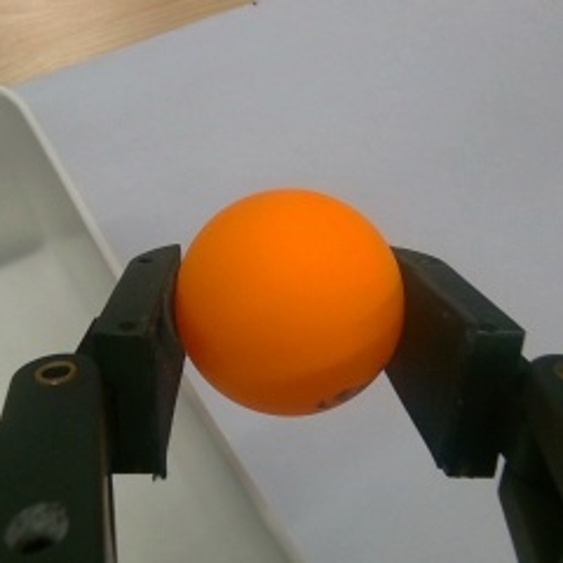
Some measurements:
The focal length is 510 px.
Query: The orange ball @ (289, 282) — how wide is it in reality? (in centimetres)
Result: Roughly 4.1 centimetres.
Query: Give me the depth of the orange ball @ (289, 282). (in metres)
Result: Roughly 0.085 metres.
